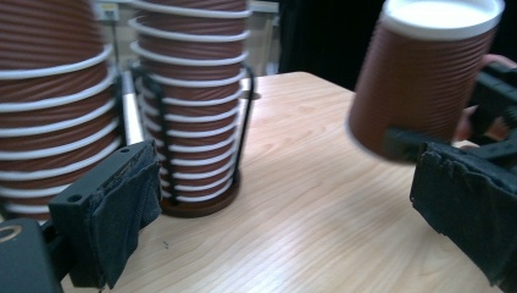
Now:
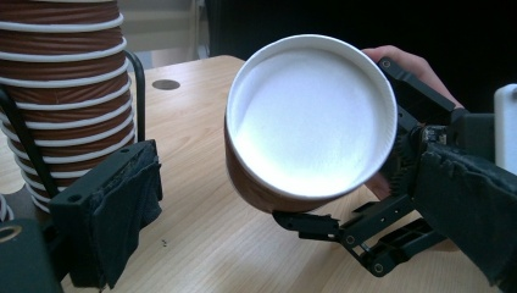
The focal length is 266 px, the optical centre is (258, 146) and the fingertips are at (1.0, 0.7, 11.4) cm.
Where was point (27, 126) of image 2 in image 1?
[167, 118]
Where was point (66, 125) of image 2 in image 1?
[195, 119]
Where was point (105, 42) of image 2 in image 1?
[233, 51]
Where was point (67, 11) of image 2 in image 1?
[215, 25]
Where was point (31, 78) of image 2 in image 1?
[179, 78]
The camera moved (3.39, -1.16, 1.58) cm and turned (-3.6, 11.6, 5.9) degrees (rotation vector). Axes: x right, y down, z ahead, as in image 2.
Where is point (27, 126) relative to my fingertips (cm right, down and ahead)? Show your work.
In image 1: (167, 118)
Lens distortion: small
Without the rotation = (167, 118) rotated by (3.6, -11.6, -5.9) degrees = (97, 111)
Shift in x = 97 - 27 = 70 px
Pixels from centre = 97 - 258 = -161 px
Depth = (focal length · move right - pixels from centre · move ahead) / shift = (266 · 3.39 - (-161) · 1.58) / 70 = (901.74 - (-254.38)) / 70 = 1156.12 / 70 = 16.5 cm
Right of the camera ≈ -14.5 cm
Down from the camera ≈ -1.3 cm
From the fingertips = (right, down, depth) - fingertips = (-14.5, -1.3, 16.5) - (1.0, 0.7, 11.4) = (-15.5, -2.0, 5.1) cm
Between the fingers? no
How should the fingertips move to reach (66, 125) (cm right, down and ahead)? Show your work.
In image 1: (195, 119)
Lens distortion: small
Without the rotation = (195, 119) rotated by (3.6, -11.6, -5.9) degrees = (130, 109)
Shift in x = 130 - 66 = 64 px
Pixels from centre = 130 - 258 = -128 px
Depth = (focal length · move right - pixels from centre · move ahead) / shift = (266 · 3.39 - (-128) · 1.58) / 64 = (901.74 - (-202.24)) / 64 = 1103.98 / 64 = 17.2 cm
Right of the camera ≈ -12.6 cm
Down from the camera ≈ -1.4 cm
From the fingertips = (right, down, depth) - fingertips = (-12.6, -1.4, 17.2) - (1.0, 0.7, 11.4) = (-13.6, -2.1, 5.8) cm
Between the fingers? no
